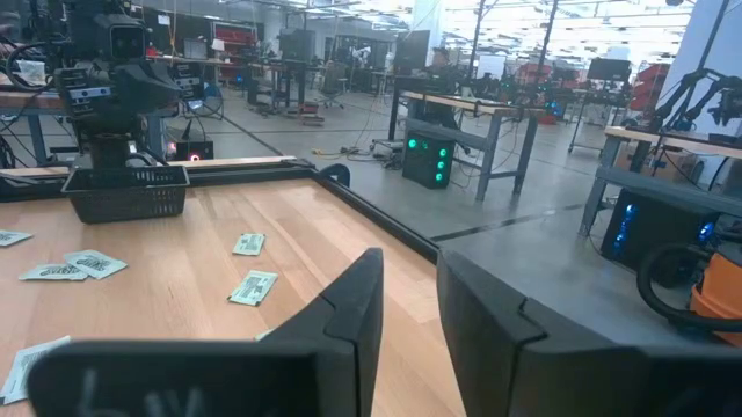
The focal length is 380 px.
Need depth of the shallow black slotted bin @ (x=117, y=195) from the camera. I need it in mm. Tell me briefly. The shallow black slotted bin @ (x=117, y=195) appears at a camera distance of 519 millimetres.
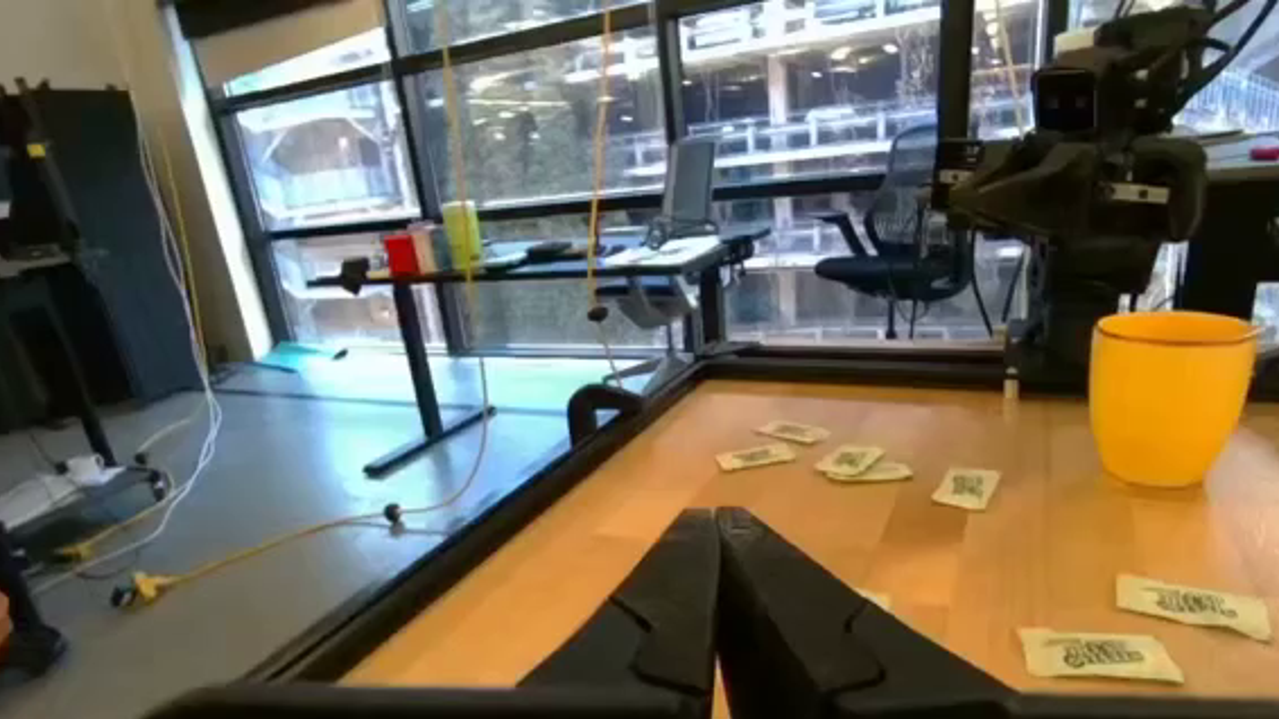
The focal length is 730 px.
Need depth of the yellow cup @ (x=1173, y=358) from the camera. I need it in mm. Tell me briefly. The yellow cup @ (x=1173, y=358) appears at a camera distance of 449 millimetres.
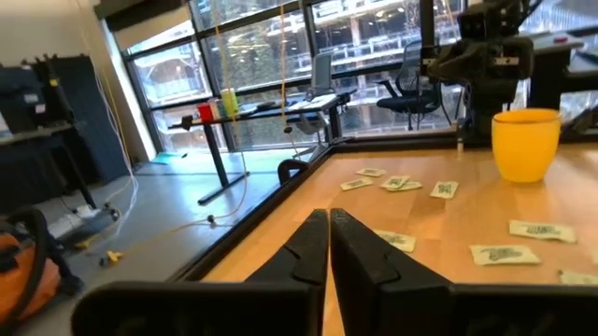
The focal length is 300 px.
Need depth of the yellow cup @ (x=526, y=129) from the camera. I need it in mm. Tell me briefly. The yellow cup @ (x=526, y=129) appears at a camera distance of 444 millimetres.
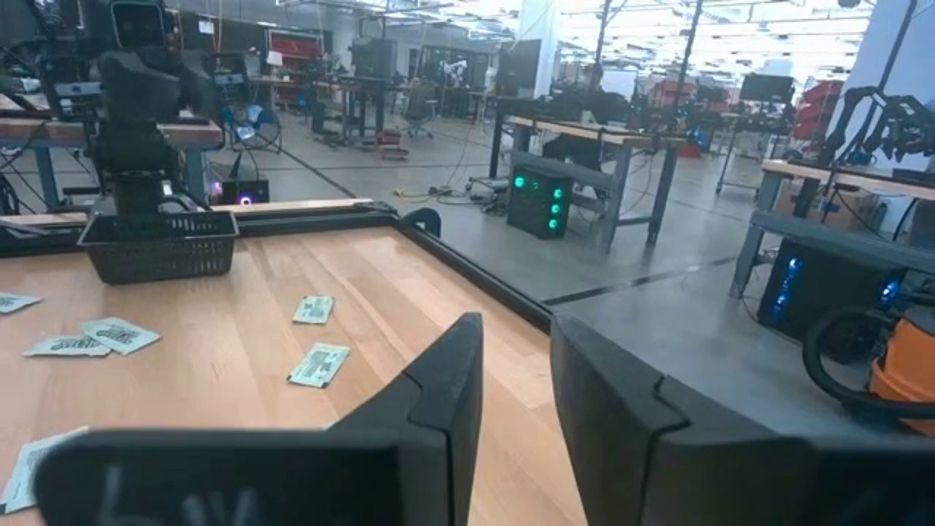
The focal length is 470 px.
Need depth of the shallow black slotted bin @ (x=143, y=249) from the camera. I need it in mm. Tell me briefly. The shallow black slotted bin @ (x=143, y=249) appears at a camera distance of 516 millimetres.
